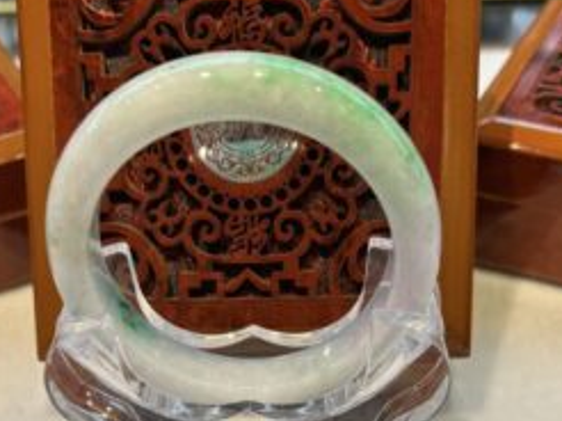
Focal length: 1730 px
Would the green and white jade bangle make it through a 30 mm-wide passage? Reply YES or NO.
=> NO
